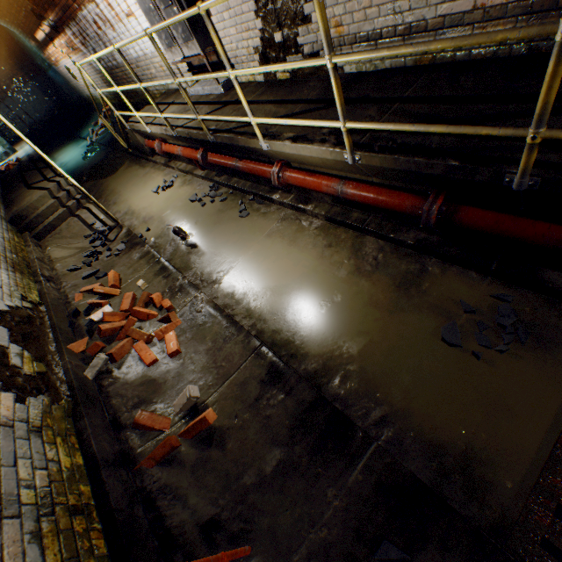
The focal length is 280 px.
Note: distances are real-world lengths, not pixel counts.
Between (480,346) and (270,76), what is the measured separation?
4612 mm

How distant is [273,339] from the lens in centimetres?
285

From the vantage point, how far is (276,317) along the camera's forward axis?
9.82ft

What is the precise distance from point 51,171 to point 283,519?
8.38m

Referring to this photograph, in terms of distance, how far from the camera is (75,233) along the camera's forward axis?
559cm

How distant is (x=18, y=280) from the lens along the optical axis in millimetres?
3699

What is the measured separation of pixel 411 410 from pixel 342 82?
3565mm

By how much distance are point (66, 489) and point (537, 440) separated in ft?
9.58

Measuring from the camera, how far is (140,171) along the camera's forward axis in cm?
725

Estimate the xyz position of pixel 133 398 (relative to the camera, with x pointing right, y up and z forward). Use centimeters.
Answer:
(-136, -108, 258)

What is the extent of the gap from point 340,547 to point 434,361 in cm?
137

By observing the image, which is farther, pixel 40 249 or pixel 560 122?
pixel 40 249

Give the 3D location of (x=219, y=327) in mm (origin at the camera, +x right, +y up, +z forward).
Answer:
(-670, -499, 3041)

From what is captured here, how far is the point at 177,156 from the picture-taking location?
6.14 metres

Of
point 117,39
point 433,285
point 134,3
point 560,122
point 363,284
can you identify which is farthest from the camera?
point 117,39

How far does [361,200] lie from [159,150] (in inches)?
205

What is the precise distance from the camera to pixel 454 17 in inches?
95.7

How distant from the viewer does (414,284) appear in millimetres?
2609

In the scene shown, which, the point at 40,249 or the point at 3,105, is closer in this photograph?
the point at 40,249

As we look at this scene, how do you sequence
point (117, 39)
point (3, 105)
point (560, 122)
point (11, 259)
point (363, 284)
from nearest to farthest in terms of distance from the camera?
point (560, 122) < point (363, 284) < point (11, 259) < point (117, 39) < point (3, 105)

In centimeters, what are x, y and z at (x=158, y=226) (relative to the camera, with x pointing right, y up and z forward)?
(-225, 99, 516)

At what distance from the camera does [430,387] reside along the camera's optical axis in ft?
6.86

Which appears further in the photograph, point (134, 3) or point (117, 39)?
point (117, 39)
